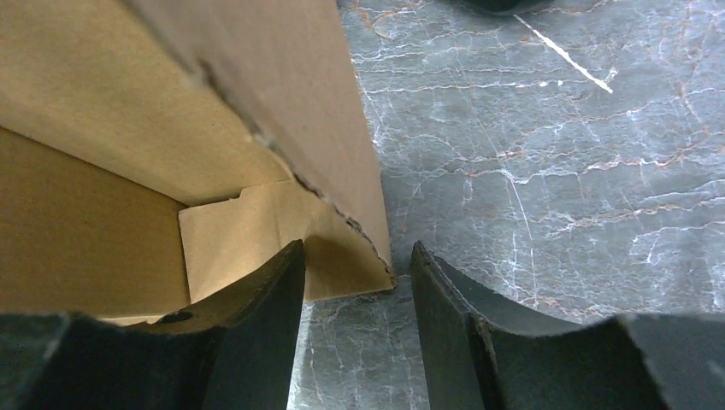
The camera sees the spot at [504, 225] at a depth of 151 millimetres.
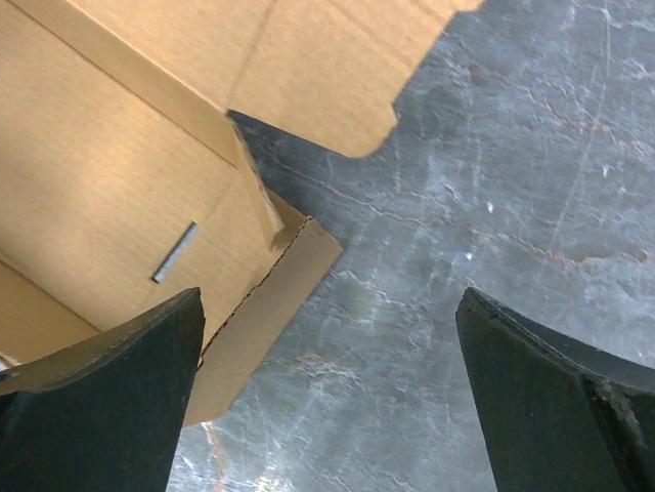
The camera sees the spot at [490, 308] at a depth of 121 millimetres.
